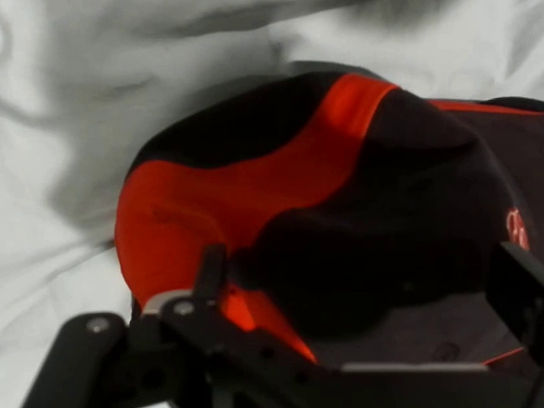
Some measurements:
Which one is more in the foreground, pixel <349, 6> or pixel <246, 395>? Answer: pixel <246, 395>
hey which is further back, pixel <263, 394> or pixel <540, 300> Answer: pixel <540, 300>
If I'm looking through this camera, how far away is pixel <239, 30> (inches)? Answer: ~9.9 inches
Range to pixel <150, 186> (inches)? Answer: ~7.7 inches
Does pixel <213, 84> fall at a range of less than 20 inches from the camera? True or false? Answer: true
